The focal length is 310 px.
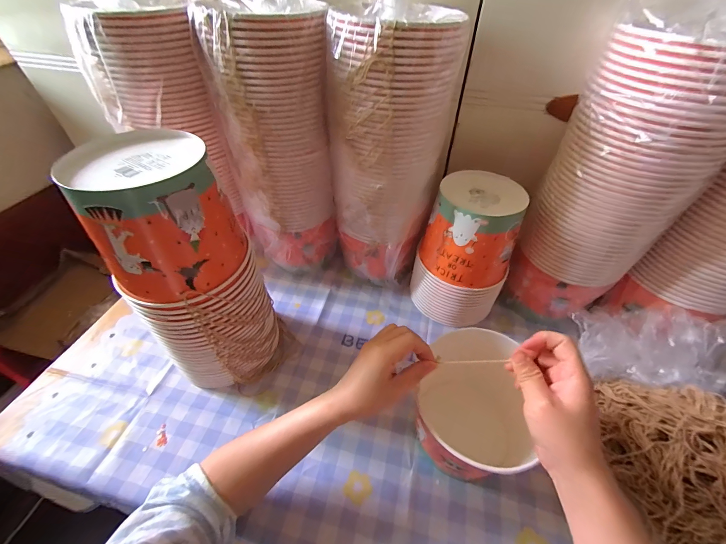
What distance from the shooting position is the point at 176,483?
324mm

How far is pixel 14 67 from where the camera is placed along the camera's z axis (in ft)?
2.520

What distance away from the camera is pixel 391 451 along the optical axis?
0.432 metres

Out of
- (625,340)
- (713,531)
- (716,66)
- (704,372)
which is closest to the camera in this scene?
(716,66)

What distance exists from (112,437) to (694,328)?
829mm

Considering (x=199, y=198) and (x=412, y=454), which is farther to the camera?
(x=412, y=454)

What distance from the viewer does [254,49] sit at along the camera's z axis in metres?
0.370

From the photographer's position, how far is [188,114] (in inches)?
17.77

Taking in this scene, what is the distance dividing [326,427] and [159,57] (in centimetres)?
49.7

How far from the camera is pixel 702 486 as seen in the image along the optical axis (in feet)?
1.230

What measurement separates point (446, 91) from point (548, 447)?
1.309ft

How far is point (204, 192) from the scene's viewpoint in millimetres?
314

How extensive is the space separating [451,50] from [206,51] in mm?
294

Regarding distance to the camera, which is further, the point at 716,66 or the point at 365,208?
the point at 365,208

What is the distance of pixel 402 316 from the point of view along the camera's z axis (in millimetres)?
597

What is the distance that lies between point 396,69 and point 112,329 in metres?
0.628

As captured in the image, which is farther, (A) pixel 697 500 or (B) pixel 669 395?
(B) pixel 669 395

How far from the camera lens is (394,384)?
317 millimetres

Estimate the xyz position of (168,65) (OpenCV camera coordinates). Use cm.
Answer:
(-25.4, -27.0, 40.4)

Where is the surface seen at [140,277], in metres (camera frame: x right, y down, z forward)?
(-0.231, 0.006, 0.323)

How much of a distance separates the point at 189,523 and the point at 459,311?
45.7 cm

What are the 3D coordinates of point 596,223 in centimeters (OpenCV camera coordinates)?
(30.6, -6.3, 40.4)

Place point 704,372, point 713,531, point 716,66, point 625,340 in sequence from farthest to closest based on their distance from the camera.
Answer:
point 625,340
point 704,372
point 713,531
point 716,66
